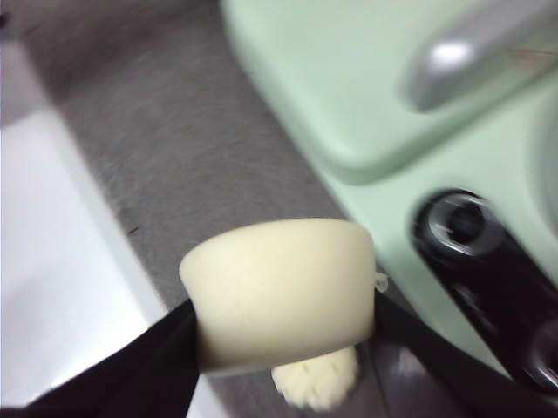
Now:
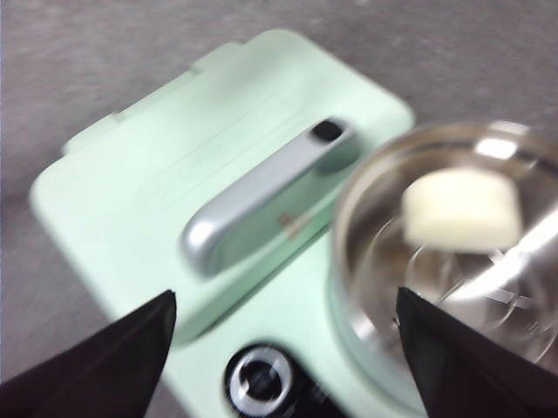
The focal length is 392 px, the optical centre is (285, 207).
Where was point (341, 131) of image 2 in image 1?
out of view
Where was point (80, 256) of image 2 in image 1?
[275, 73]
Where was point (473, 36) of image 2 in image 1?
out of view
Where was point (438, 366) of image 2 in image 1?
on the gripper
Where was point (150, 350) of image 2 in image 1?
on the gripper
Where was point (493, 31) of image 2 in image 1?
out of view
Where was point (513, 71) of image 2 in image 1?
out of view
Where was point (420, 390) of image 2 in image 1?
on the gripper
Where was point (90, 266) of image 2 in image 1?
[286, 84]
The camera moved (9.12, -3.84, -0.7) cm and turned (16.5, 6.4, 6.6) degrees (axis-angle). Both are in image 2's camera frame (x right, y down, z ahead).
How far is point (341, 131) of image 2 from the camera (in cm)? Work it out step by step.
In image 1: out of view, so can't triangulate
Depth ≈ 23.5 cm
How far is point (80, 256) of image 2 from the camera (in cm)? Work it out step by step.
In image 1: (275, 73)
Lens distortion: small
Corrected for the turn = (275, 73) rotated by (-16.5, -6.4, -6.6) degrees = (224, 194)
Shift in x = 224 - 80 = 144 px
Pixels from centre = 224 - 285 = -61 px
Depth = (focal length * move right - pixels from centre * move ahead) / shift = (392 * 9.12 - (-61) * (-0.7)) / 144 = (3575.04 - 42.7) / 144 = 3532.34 / 144 = 24.5 cm
